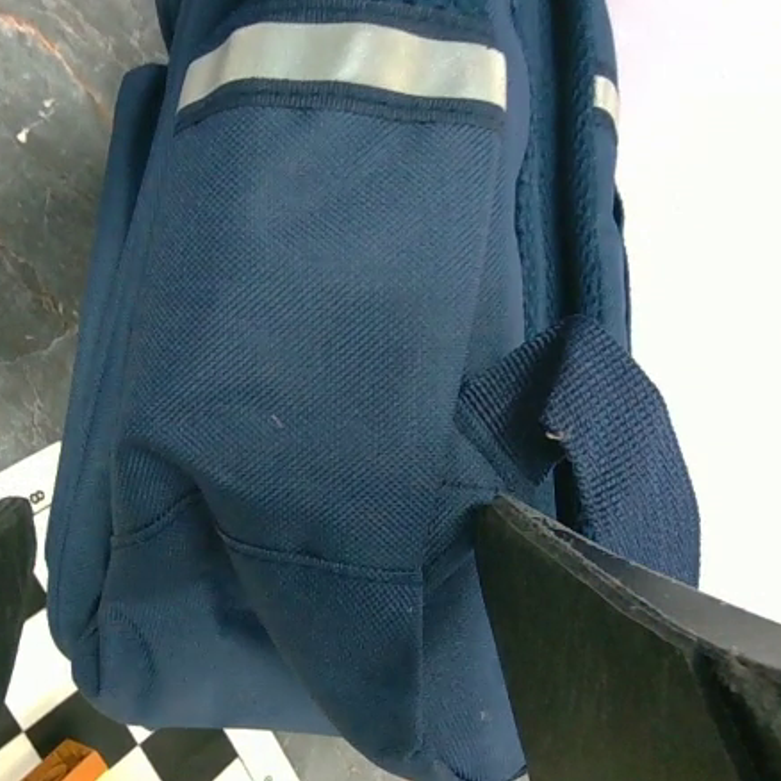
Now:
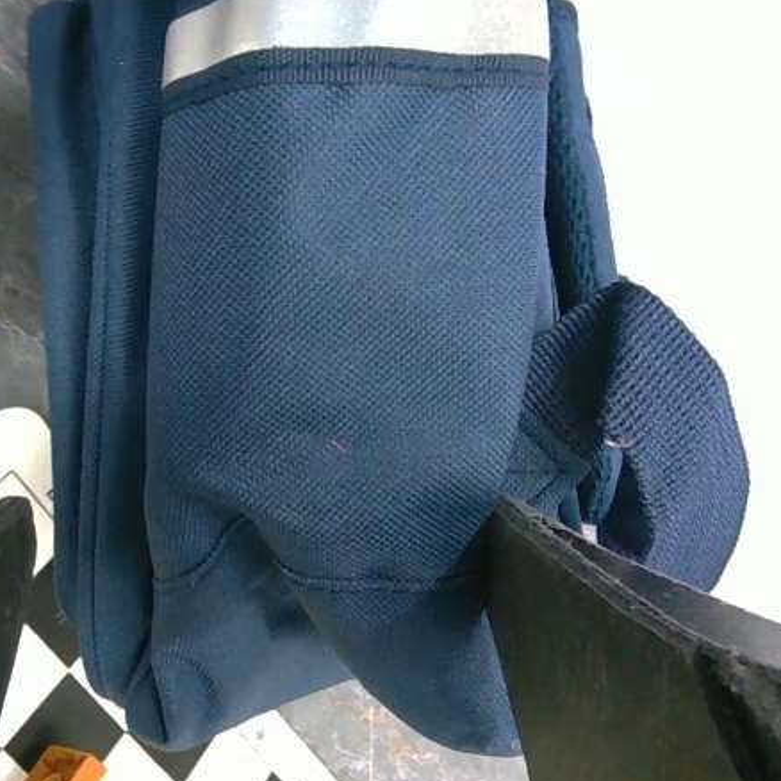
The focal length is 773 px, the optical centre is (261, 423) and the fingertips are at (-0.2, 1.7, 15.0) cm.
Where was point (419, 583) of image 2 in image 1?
[344, 566]
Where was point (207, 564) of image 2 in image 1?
[157, 526]
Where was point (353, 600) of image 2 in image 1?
[283, 573]
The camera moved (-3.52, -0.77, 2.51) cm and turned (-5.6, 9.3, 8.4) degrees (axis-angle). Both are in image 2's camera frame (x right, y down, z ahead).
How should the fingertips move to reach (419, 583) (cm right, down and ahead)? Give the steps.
Match in image 1: (344, 566)
Lens distortion: small
With the camera's turn undone = (344, 566) rotated by (5.6, -9.3, -8.4) degrees = (232, 484)
Disparity in x = 232 - 419 = -187 px
Pixels from centre = 232 - 261 = -29 px
Depth = (focal length * move right - pixels from centre * move ahead) / disparity = (773 * (-3.52) - (-29) * 2.51) / (-187) = (-2720.96 - (-72.79)) / (-187) = -2648.17 / (-187) = 14.2 cm
Right of the camera = (x - centre x) * depth / focal length = (419 - 261) * 14.2 / 773 = 2.9 cm
Down from the camera = (y - centre y) * depth / focal length = (583 - 423) * 14.2 / 773 = 2.9 cm
From the fingertips = (right, down, depth) - fingertips = (2.9, 2.9, 14.2) - (-0.2, 1.7, 15.0) = (3.1, 1.2, -0.8) cm
Between the fingers? maybe
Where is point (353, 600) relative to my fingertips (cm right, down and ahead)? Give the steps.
Match in image 1: (283, 573)
Lens distortion: small
With the camera's turn undone = (283, 573) rotated by (5.6, -9.3, -8.4) degrees = (174, 501)
Disparity in x = 174 - 353 = -179 px
Pixels from centre = 174 - 261 = -87 px
Depth = (focal length * move right - pixels from centre * move ahead) / disparity = (773 * (-3.52) - (-87) * 2.51) / (-179) = (-2720.96 - (-218.37)) / (-179) = -2502.59 / (-179) = 14.0 cm
Right of the camera = (x - centre x) * depth / focal length = (353 - 261) * 14.0 / 773 = 1.7 cm
Down from the camera = (y - centre y) * depth / focal length = (600 - 423) * 14.0 / 773 = 3.2 cm
From the fingertips = (right, down, depth) - fingertips = (1.7, 3.2, 14.0) - (-0.2, 1.7, 15.0) = (1.9, 1.5, -1.0) cm
Between the fingers? yes
